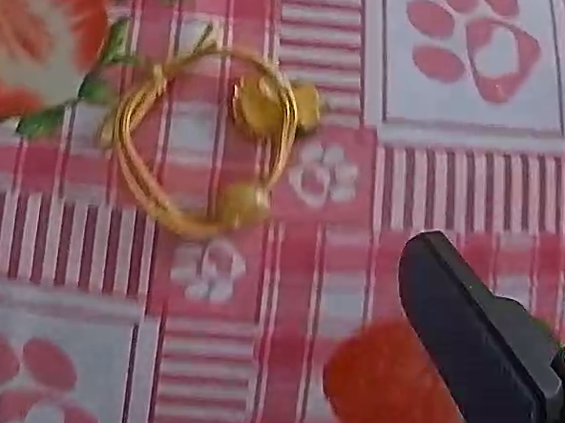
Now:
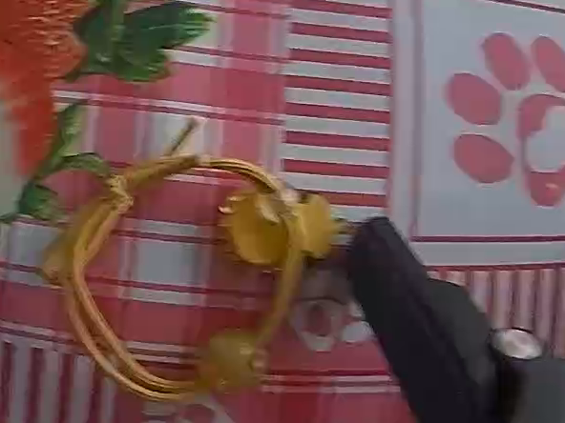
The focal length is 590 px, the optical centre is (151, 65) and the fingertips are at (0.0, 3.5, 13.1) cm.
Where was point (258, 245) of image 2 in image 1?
[262, 117]
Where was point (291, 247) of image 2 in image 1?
[287, 120]
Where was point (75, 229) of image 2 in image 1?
[125, 103]
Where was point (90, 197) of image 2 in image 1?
[134, 83]
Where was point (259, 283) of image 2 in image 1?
[264, 148]
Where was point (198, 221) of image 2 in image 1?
[216, 99]
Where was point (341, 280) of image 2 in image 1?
[328, 151]
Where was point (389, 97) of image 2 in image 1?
[362, 16]
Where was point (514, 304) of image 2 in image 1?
[472, 183]
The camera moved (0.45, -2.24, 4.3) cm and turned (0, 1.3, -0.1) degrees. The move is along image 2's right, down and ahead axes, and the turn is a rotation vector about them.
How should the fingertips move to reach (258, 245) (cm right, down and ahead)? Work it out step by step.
In image 1: (262, 117)
Lens distortion: small
Corrected for the turn = (262, 117) rotated by (0, -1.3, 0.1) degrees = (248, 117)
Shift in y = 117 - 245 = -128 px
Pixels from centre = 117 - 65 = 52 px
Depth = (focal length * move down - pixels from centre * move ahead) / shift = (590 * (-2.24) - 52 * 4.3) / (-128) = (-1321.6 - 223.6) / (-128) = -1545.2 / (-128) = 12.1 cm
Right of the camera: about 2.3 cm
Down from the camera: about 3.8 cm
From the fingertips = (right, down, depth) - fingertips = (2.3, 3.8, 12.1) - (0.0, 3.5, 13.1) = (2.3, 0.3, -1.0) cm
Is that point where the fingertips would close? maybe
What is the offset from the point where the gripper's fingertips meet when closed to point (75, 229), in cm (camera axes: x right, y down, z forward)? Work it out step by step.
In image 1: (125, 103)
Lens distortion: small
Corrected for the turn = (125, 103) rotated by (0, -1.3, 0.1) degrees = (112, 103)
Shift in y = 103 - 229 = -126 px
Pixels from centre = 103 - 65 = 38 px
Depth = (focal length * move down - pixels from centre * move ahead) / shift = (590 * (-2.24) - 38 * 4.3) / (-126) = (-1321.6 - 163.4) / (-126) = -1485 / (-126) = 11.8 cm
Right of the camera: about -1.6 cm
Down from the camera: about 3.4 cm
From the fingertips = (right, down, depth) - fingertips = (-1.6, 3.4, 11.8) - (0.0, 3.5, 13.1) = (-1.6, -0.1, -1.3) cm
Is that point where the fingertips would close? yes
